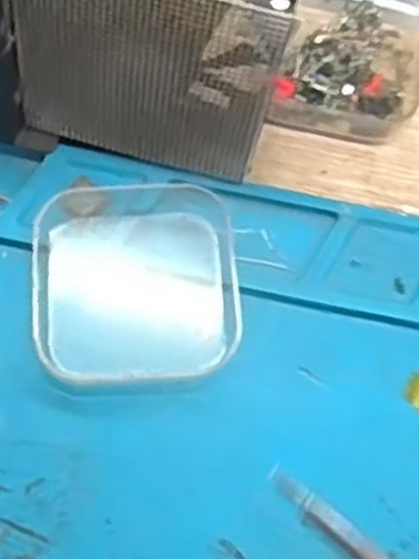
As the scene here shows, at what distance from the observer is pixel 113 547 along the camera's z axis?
249 millimetres

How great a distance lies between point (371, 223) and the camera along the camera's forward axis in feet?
0.990

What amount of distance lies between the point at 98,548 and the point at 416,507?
9.4cm

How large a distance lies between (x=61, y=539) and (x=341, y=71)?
18.9 cm

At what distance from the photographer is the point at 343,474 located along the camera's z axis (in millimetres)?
266

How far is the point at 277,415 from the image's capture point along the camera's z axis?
0.272 metres

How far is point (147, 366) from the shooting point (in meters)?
0.273

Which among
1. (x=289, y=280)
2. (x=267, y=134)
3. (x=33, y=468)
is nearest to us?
(x=33, y=468)

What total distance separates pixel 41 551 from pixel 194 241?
0.355 feet

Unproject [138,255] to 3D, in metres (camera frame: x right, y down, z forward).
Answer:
(-0.024, -0.008, 0.287)

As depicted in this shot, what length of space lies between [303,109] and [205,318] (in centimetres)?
9.3

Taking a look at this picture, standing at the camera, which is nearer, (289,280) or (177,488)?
(177,488)

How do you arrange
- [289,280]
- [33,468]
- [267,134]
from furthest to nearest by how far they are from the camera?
[267,134]
[289,280]
[33,468]

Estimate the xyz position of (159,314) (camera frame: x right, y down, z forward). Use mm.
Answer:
(-16, 11, 281)

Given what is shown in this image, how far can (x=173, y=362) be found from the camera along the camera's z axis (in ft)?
0.903

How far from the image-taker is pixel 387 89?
1.101 ft

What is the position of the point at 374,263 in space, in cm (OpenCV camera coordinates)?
(5.5, -0.6, 29.7)

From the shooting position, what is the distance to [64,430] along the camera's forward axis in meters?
0.262

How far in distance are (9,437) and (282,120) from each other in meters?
0.151

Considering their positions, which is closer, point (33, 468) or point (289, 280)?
point (33, 468)

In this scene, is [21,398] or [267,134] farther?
[267,134]

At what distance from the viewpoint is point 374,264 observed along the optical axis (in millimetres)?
297
